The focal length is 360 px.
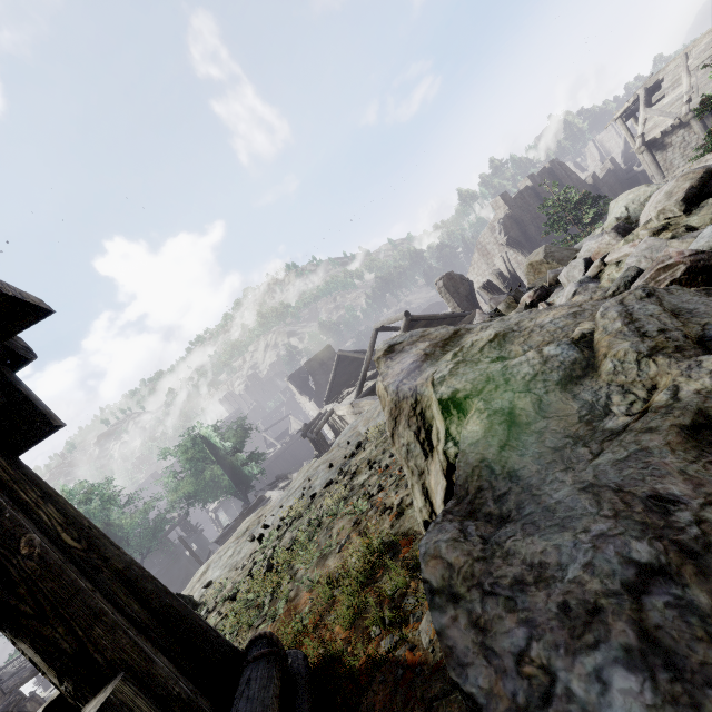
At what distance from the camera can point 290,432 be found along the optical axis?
5816cm

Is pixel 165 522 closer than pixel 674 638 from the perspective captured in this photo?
No

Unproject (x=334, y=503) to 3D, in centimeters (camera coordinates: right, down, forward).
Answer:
(-29, 197, 475)

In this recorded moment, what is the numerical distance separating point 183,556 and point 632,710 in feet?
139

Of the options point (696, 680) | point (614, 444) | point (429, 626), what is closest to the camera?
point (696, 680)

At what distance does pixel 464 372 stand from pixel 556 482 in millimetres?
997

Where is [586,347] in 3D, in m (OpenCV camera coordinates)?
(1.38, -0.05, 2.13)

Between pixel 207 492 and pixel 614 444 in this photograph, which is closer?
pixel 614 444

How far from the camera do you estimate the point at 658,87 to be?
26.0 metres

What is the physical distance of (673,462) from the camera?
1189mm

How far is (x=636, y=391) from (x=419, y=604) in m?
1.80

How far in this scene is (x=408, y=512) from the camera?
3.43 metres

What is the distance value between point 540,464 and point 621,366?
2.64 ft

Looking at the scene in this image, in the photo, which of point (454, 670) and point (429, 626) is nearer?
point (454, 670)

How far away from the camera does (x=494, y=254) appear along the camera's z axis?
38156 millimetres

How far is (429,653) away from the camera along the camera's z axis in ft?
6.57

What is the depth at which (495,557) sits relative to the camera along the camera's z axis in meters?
1.10

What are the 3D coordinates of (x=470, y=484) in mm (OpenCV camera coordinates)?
(461, 519, 1438)

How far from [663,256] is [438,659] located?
11.1ft

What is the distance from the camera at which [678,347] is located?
5.80ft

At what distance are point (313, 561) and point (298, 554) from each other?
1.36ft

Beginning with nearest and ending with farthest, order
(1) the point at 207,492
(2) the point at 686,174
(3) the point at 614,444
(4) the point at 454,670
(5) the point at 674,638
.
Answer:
(5) the point at 674,638 < (4) the point at 454,670 < (3) the point at 614,444 < (2) the point at 686,174 < (1) the point at 207,492

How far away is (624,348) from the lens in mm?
1806
